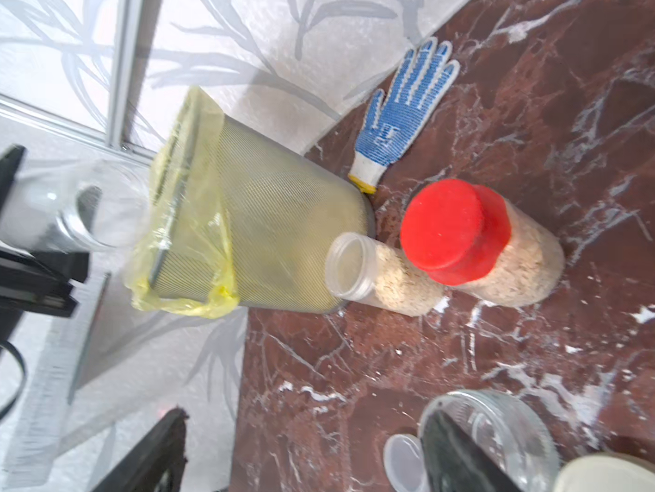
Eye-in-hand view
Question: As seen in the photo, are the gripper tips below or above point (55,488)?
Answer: above

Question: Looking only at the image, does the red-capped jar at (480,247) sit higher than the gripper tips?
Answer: yes

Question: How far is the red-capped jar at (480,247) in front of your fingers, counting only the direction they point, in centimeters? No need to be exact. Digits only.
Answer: 12

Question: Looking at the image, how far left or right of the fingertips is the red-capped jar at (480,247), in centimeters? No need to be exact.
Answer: 12 right

